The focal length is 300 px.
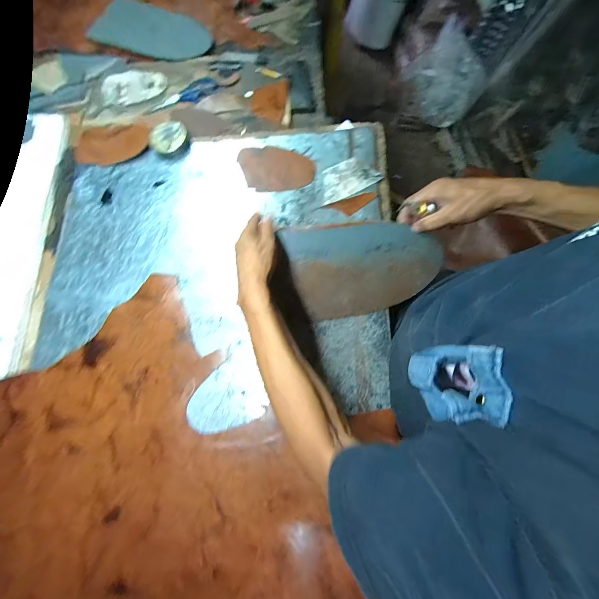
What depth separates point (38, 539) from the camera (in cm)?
45.4

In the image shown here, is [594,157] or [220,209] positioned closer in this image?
[220,209]

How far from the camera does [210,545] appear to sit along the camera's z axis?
0.429 meters

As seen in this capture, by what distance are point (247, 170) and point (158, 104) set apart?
0.996 feet

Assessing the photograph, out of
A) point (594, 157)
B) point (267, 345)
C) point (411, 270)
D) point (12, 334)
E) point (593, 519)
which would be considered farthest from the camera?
point (594, 157)

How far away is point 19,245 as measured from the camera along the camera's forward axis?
595mm

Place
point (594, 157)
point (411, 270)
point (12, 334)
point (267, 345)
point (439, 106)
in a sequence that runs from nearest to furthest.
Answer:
point (267, 345) → point (411, 270) → point (12, 334) → point (594, 157) → point (439, 106)

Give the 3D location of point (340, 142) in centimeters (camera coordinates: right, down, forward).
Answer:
(8.1, -31.4, 59.7)

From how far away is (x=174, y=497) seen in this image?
45.1 cm

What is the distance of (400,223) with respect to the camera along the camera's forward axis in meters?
0.457

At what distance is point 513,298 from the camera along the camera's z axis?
276 millimetres

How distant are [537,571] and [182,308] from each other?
1.727 feet

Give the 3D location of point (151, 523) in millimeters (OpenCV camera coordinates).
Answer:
(-219, 331, 442)

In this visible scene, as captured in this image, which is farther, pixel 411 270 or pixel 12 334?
pixel 12 334

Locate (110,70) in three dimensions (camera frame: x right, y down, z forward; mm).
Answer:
(-464, -562, 732)

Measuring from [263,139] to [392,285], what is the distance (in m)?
0.403

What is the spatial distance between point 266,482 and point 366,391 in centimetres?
20.9

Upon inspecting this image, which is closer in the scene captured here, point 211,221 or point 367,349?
point 367,349

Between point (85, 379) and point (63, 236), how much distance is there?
29.2cm

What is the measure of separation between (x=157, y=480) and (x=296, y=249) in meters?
0.416

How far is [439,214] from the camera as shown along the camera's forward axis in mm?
417

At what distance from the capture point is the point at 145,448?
47.6cm

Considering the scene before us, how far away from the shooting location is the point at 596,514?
0.431 feet
